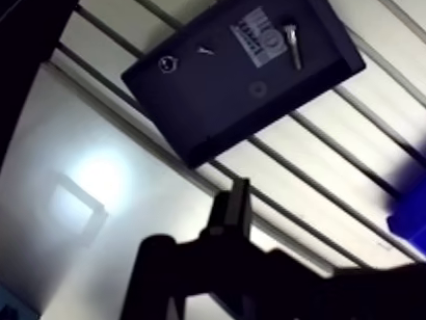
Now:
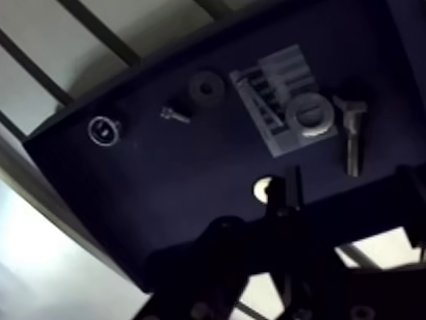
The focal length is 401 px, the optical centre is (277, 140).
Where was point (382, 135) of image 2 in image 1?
[310, 46]
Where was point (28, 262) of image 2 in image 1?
[106, 180]
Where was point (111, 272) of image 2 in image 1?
[167, 169]
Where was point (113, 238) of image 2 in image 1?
[171, 133]
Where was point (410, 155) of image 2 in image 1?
[329, 56]
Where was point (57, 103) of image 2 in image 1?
[137, 59]
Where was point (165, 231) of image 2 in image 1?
[201, 128]
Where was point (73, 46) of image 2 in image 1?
[145, 25]
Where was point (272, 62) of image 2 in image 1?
[249, 17]
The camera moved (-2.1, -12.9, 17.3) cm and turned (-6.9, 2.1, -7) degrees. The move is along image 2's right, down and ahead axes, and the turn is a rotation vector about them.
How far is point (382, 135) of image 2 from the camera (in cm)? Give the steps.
In image 1: (310, 46)
Lens distortion: small
Without the rotation = (310, 46) rotated by (6.9, -2.1, 7) degrees = (311, -2)
Disparity in y = -2 - 135 = -137 px
Pixels from centre = -2 - 140 = -142 px
Depth = (focal length · move down - pixels from centre · move ahead) / disparity = (401 · (-12.9) - (-142) · 17.3) / (-137) = (-5172.9 - (-2456.6)) / (-137) = -2716.3 / (-137) = 19.8 cm
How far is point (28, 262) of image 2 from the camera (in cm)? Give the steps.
In image 1: (106, 180)
Lens distortion: too large to triangulate
Depth by eye ≈ 26.5 cm
